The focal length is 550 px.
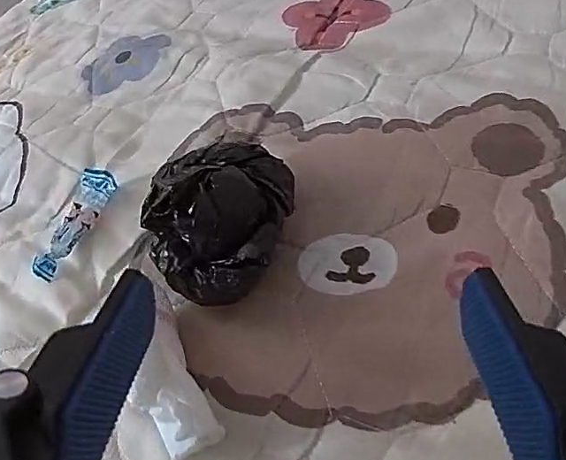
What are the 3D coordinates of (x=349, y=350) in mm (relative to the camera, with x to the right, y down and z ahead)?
(28, 52, 226)

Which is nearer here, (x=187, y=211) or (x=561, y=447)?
(x=561, y=447)

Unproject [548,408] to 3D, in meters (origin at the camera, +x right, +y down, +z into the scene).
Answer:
(0.040, 0.029, 0.074)

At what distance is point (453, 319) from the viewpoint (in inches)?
8.65

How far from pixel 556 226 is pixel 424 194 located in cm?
6.8

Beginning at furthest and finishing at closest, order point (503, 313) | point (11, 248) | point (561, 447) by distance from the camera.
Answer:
point (11, 248), point (503, 313), point (561, 447)

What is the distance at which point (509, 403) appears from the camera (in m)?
0.09

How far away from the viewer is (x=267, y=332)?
9.48 inches

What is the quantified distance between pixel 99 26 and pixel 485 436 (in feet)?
1.62

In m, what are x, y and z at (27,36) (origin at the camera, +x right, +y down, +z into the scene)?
(-0.296, -0.209, 0.545)

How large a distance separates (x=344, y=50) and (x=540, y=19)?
14.2 cm

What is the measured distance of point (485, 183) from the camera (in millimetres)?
255

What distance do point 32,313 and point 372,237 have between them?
0.19m

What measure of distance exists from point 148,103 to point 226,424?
24.8 cm

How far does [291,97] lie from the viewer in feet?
1.12

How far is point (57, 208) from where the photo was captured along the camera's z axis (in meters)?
0.34

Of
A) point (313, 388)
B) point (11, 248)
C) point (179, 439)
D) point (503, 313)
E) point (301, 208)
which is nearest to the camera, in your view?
point (503, 313)

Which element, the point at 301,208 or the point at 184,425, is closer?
the point at 184,425

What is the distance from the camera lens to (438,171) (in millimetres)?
268

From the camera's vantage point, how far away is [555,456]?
6.8 centimetres

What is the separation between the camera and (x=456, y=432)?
191mm

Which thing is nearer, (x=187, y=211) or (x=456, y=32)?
(x=187, y=211)

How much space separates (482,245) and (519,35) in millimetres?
173
